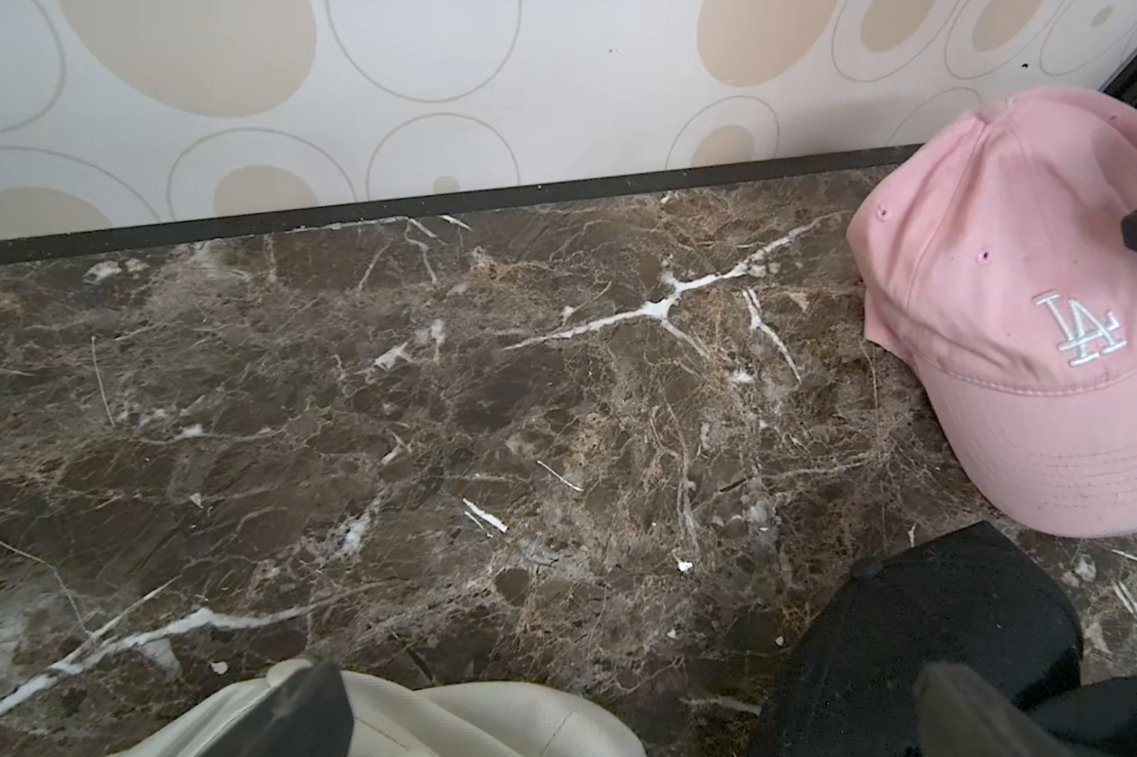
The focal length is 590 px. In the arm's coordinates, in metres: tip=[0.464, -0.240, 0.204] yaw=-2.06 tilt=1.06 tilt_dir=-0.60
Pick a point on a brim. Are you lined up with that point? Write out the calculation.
Brim: at (1102, 461)
Going straight down, the gripper lands at: (550, 738)
Offset right in the picture ≈ 0.282 m
Offset up in the picture ≈ 0.118 m
Picture right, in the arm's axes = (cos(yaw), sin(yaw)) = (cos(-2.06), sin(-2.06)) = (-0.470, -0.883)
Picture up, in the arm's axes = (-sin(yaw), cos(yaw)) = (0.883, -0.470)
Move = offset right × picture right + offset up × picture up = 0.282 × (-0.470, -0.883) + 0.118 × (0.883, -0.470) = (-0.028, -0.304) m
Target = tip + move = (0.464, -0.240) + (-0.028, -0.304) = (0.436, -0.544) m
Length of the move = √((-0.028)² + (-0.304)²) = 0.305 m
Lined up (within 0.02 m)? 0.305 ≥ 0.02, so no
